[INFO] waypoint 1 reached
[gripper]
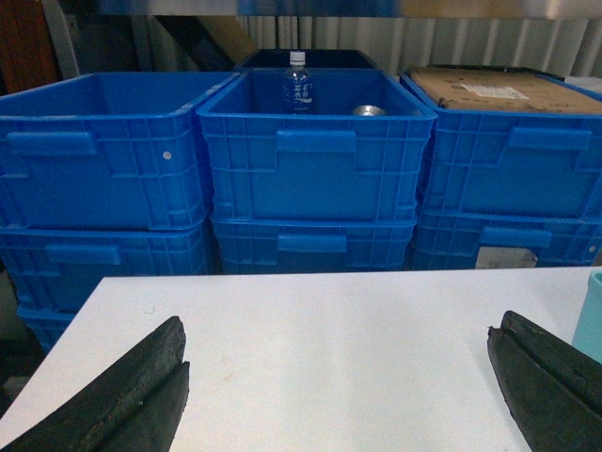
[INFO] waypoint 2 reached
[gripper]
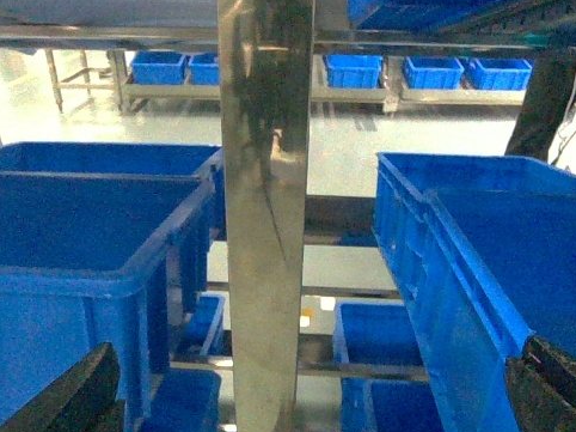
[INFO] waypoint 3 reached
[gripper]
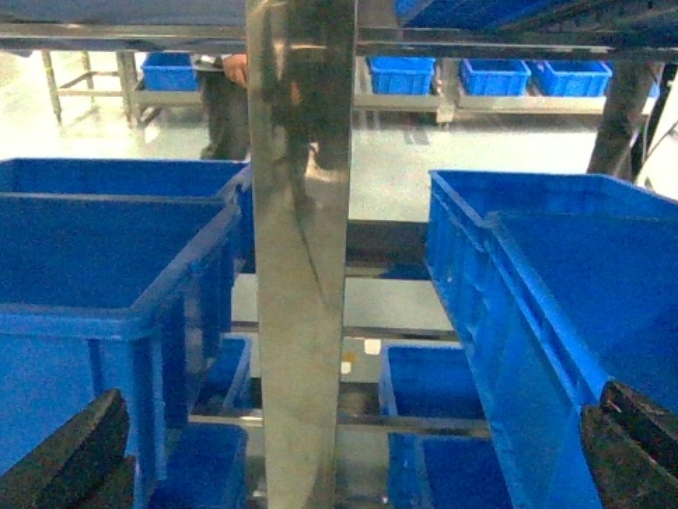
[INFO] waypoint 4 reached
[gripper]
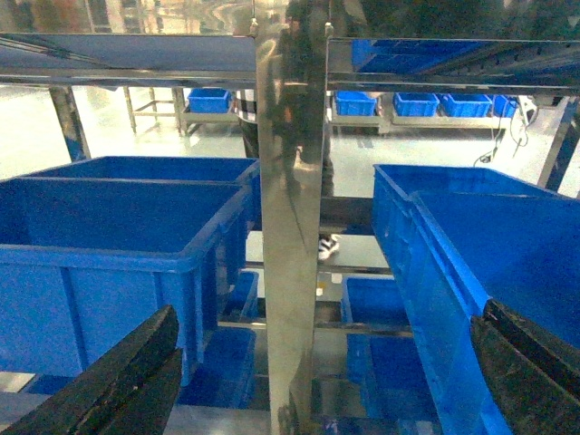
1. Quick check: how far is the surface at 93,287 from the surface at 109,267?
39 millimetres.
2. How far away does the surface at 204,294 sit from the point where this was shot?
431 millimetres.
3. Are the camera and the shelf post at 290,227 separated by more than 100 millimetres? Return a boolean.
True
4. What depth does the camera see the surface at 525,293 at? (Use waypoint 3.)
455 millimetres.
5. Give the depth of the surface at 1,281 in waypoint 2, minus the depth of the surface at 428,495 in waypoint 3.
-426 millimetres.
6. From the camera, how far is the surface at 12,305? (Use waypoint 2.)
364 millimetres.
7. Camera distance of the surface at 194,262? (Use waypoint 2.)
608 millimetres.
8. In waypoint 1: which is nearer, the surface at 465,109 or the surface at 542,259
The surface at 465,109.
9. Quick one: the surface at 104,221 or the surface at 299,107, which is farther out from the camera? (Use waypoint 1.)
The surface at 299,107.
